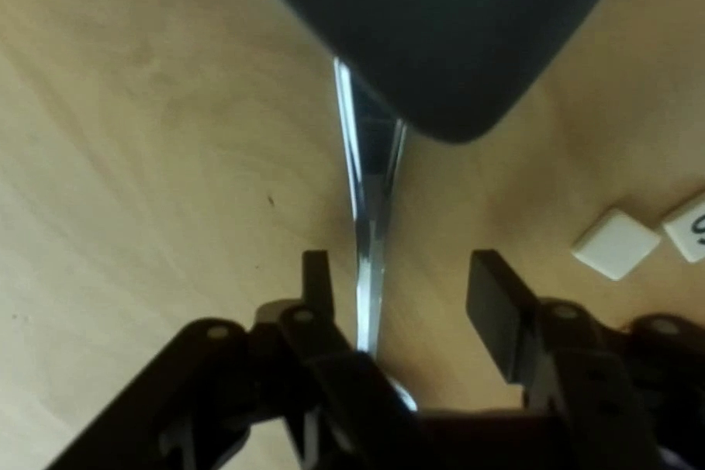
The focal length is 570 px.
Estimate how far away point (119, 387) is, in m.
0.205
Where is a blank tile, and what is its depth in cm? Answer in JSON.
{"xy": [619, 241], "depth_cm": 16.9}
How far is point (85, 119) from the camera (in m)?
0.155
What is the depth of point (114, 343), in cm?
19.4
